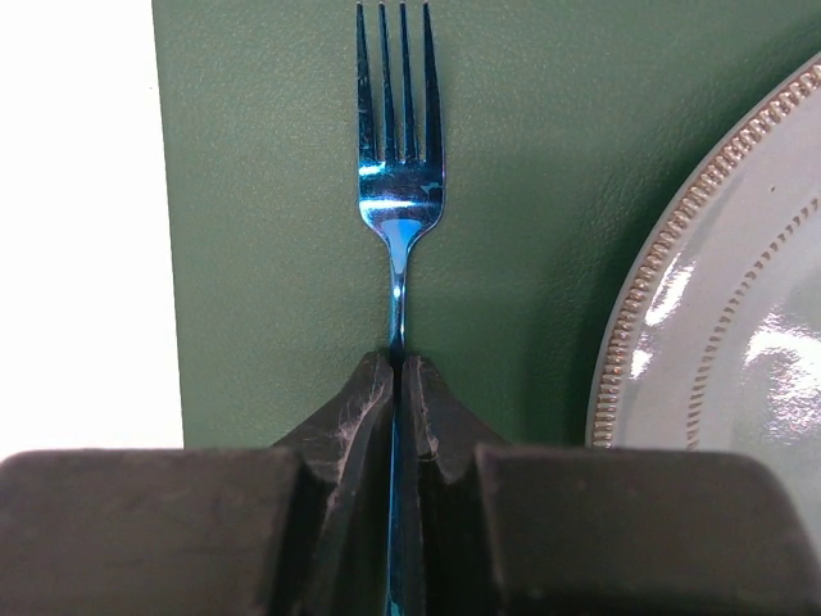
Going from the dark green placemat at column 257, row 257 to the blue fork at column 399, row 167, what are the camera-frame left/right, up/down and forward/back distances?
A: 1.7 inches to the right, 0.9 inches down, 0.5 inches back B: 1.7 inches to the left, 0.9 inches up, 0.5 inches back C: 1.7 inches to the left, 0.9 inches down, 0.5 inches back D: 1.7 inches to the right, 0.9 inches up, 0.5 inches back
Answer: D
Given the blue fork at column 399, row 167, is the plate at column 731, row 334 left or right of it in the image?
A: right B: left
Answer: A
With respect to the blue fork at column 399, row 167, does the plate at column 731, row 334 appear down or up in the frame?
A: down B: up
Answer: A
